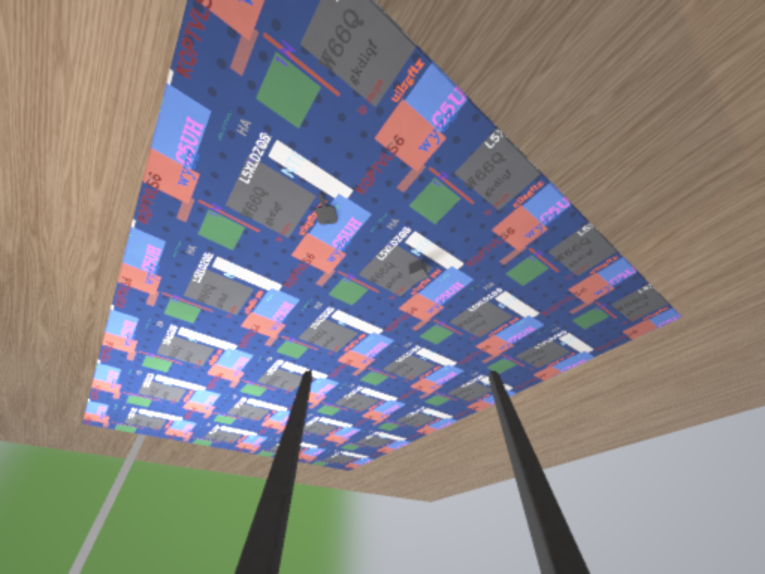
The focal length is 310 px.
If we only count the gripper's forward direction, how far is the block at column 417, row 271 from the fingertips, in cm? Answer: 28.2 cm
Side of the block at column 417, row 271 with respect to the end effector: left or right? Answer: right
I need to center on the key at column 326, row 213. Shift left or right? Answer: left
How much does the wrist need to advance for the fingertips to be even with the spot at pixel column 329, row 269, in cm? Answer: 30.3 cm
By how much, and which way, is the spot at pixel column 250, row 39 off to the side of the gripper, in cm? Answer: left: 12.9 cm
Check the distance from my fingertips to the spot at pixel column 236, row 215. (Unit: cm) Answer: 36.8 cm
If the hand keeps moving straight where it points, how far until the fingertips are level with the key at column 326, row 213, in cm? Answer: 29.5 cm
